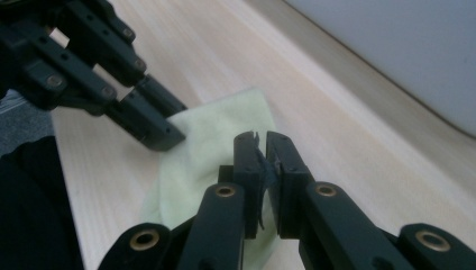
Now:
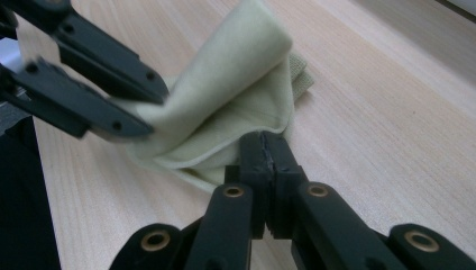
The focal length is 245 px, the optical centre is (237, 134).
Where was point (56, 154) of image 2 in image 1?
[80, 182]
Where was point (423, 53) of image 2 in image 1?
[375, 115]
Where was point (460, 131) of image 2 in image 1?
[400, 175]
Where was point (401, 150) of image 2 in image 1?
[359, 188]
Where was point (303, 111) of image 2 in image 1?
hidden
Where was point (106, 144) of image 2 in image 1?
[125, 175]
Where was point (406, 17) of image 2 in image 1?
[364, 87]
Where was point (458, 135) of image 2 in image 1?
[398, 178]
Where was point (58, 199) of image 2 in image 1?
[82, 222]
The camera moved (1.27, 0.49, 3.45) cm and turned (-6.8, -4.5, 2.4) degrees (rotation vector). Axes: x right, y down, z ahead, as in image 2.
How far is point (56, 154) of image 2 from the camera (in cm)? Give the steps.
In image 1: (80, 182)
Lens distortion: small
With the camera's turn undone = (80, 182) rotated by (6.8, 4.5, -2.4) degrees = (110, 157)
Disparity in x = 110 - 56 = 54 px
Pixels from centre = 110 - 237 = -127 px
Depth = (focal length * move right - pixels from centre * move ahead) / disparity = (245 * 1.27 - (-127) * 3.45) / 54 = (311.15 - (-438.15)) / 54 = 749.3 / 54 = 13.9 cm
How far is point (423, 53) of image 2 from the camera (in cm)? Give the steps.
In image 1: (375, 115)
Lens distortion: small
With the camera's turn undone = (375, 115) rotated by (6.8, 4.5, -2.4) degrees = (403, 77)
Disparity in y = 77 - 53 = 24 px
Pixels from centre = 77 - 134 = -57 px
Depth = (focal length * move down - pixels from centre * move ahead) / disparity = (245 * 0.49 - (-57) * 3.45) / 24 = (120.05 - (-196.65)) / 24 = 316.7 / 24 = 13.2 cm
